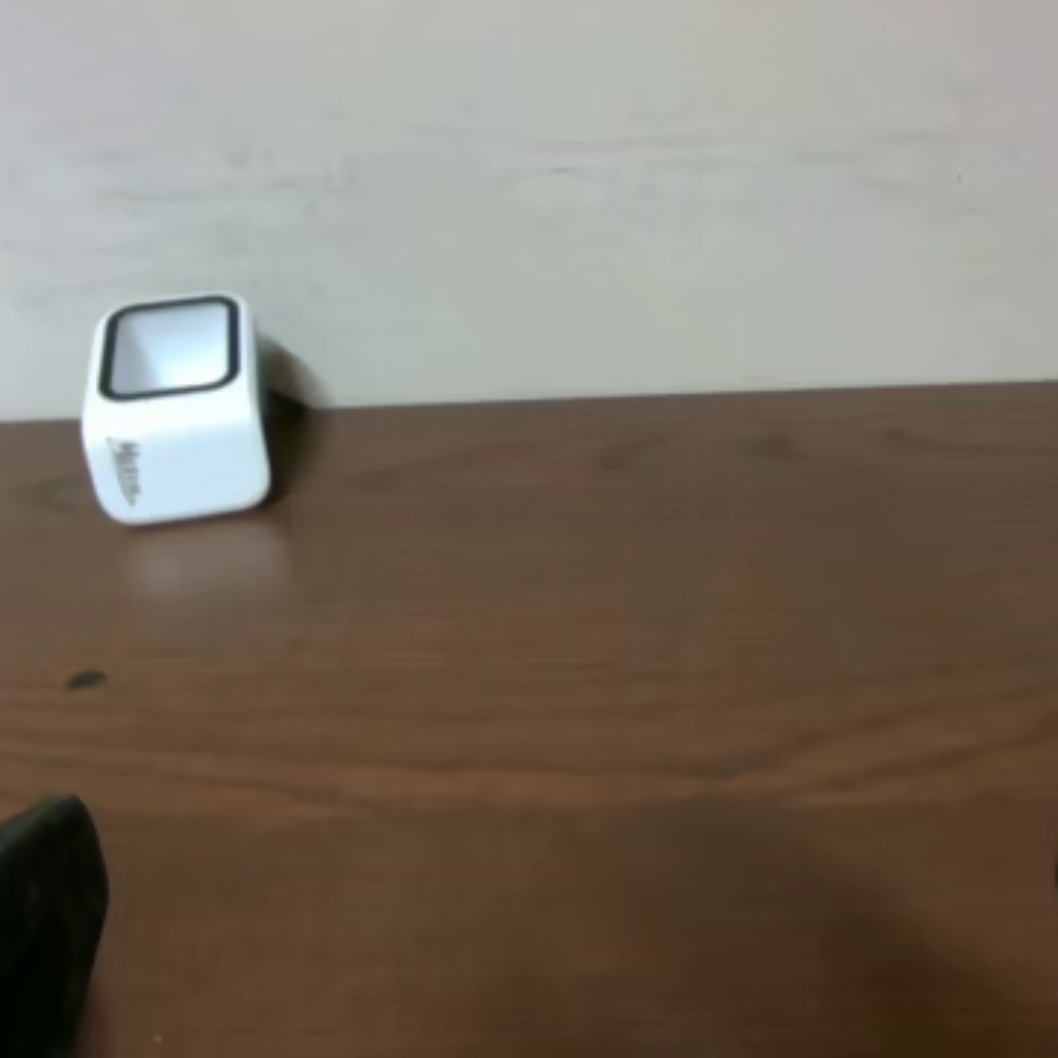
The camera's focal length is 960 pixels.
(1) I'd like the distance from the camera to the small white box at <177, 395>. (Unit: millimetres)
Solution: approx. 475 mm
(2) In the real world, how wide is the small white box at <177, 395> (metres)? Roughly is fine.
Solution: approx. 0.09 m
